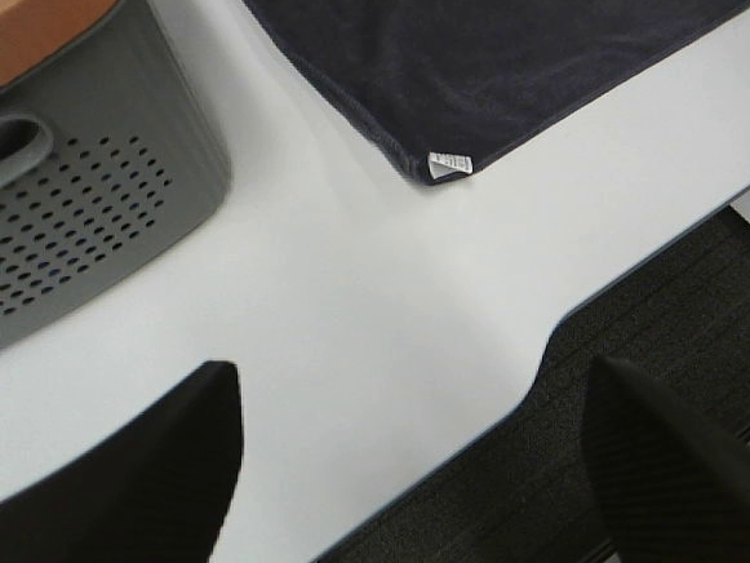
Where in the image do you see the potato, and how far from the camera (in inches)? not in this picture
is there a grey basket here
Yes or no? yes
Find the towel and give the pixel. x=504, y=45
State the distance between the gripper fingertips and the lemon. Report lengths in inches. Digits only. no lemon in this image
